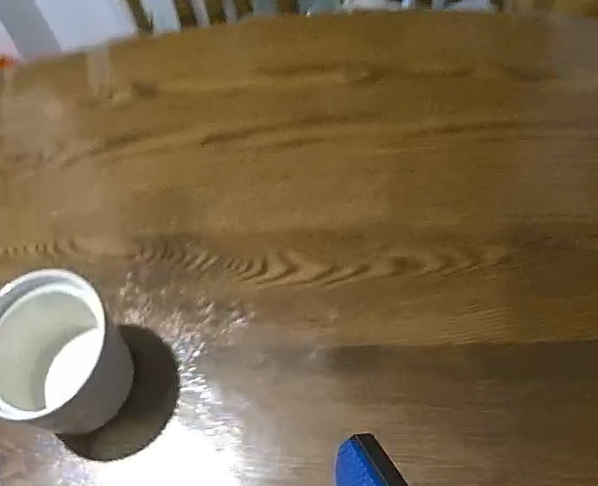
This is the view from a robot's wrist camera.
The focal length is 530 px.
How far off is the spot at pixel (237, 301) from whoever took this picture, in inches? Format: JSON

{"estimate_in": 12.4}

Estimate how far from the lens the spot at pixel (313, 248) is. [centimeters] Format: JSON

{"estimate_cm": 33.0}

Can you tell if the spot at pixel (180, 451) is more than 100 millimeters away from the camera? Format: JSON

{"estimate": true}

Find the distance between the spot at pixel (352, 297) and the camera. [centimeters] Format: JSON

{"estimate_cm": 31.0}

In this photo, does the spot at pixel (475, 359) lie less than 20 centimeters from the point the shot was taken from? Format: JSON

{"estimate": false}

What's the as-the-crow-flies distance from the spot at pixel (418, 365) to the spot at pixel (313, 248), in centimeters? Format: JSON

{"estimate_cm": 9.7}

